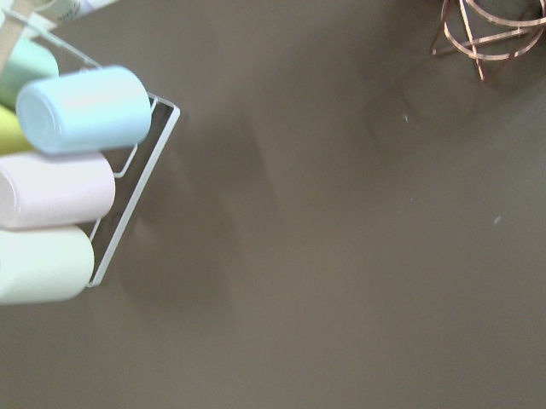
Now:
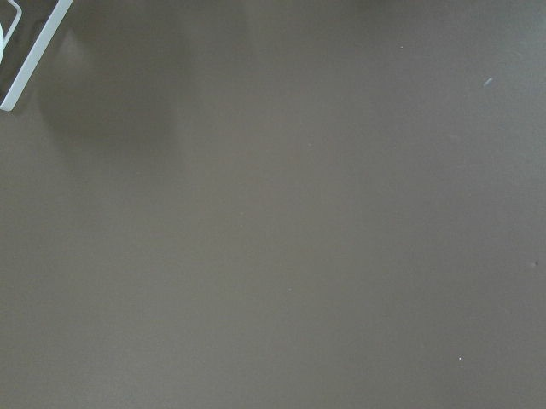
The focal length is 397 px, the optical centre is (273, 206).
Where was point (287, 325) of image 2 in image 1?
out of view
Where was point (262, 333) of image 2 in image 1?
out of view
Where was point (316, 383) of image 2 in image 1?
out of view
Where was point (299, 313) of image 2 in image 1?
out of view
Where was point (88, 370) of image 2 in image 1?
out of view
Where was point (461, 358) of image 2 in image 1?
out of view
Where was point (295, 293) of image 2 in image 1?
out of view
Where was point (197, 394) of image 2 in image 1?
out of view
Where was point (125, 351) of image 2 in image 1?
out of view
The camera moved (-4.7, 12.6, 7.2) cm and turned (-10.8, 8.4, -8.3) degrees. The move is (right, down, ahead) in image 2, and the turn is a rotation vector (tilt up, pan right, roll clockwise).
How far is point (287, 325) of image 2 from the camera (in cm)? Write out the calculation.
Match in image 1: out of view, so can't triangulate
Depth ≈ 36.2 cm
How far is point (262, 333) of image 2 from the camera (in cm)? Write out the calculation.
Match in image 1: out of view, so can't triangulate
Depth ≈ 36.2 cm
